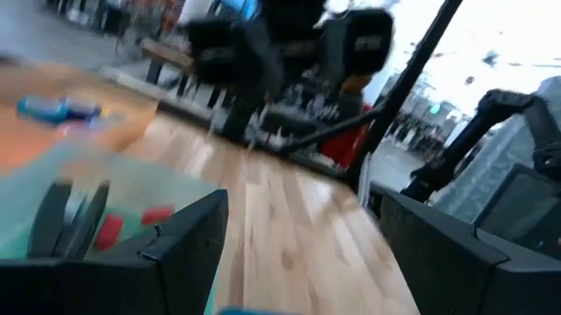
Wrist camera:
The axial distance from the jaws to the stapler located at 74,219 is 5.3 inches.
In the gripper's frame, the stapler located at 74,219 sits relative to its pointing line, up or down, at 3.5 inches down.
In the left-right direction, the stapler located at 74,219 is displaced from the claw by 8.2 inches to the left.
